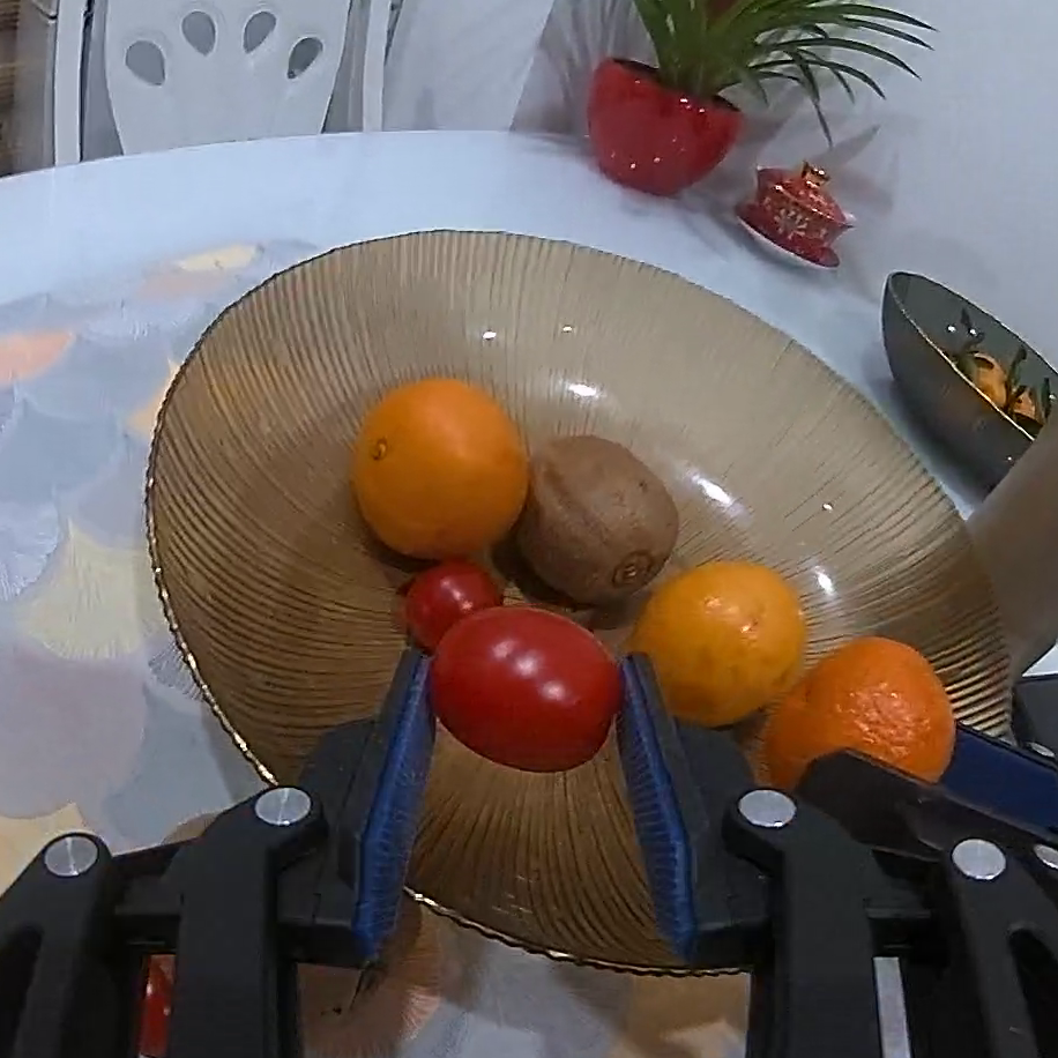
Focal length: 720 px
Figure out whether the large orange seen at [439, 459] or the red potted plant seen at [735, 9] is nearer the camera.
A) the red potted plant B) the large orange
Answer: B)
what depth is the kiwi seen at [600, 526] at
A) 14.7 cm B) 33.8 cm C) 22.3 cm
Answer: C)
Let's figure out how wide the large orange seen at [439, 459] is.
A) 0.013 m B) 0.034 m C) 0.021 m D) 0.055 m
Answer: D)
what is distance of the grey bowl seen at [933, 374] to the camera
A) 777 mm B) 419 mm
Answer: B)
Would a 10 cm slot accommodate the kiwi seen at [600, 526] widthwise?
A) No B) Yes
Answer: B)
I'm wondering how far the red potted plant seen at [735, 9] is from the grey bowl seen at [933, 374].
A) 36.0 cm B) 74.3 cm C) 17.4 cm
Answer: A)
